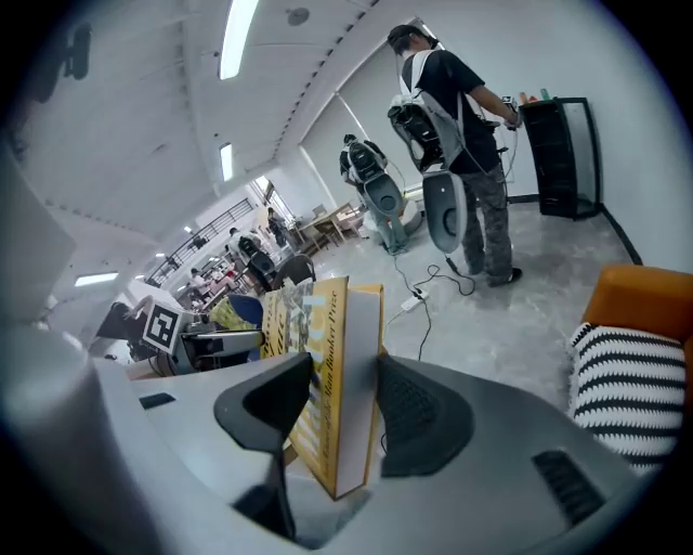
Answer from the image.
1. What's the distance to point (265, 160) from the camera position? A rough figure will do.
The picture puts point (265, 160) at a depth of 3.8 metres.
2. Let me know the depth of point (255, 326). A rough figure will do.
Point (255, 326) sits 1.2 metres from the camera.
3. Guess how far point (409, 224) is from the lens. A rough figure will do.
From the lens, point (409, 224) is about 2.1 metres away.
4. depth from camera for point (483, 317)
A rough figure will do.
The estimated depth of point (483, 317) from the camera is 0.8 metres.
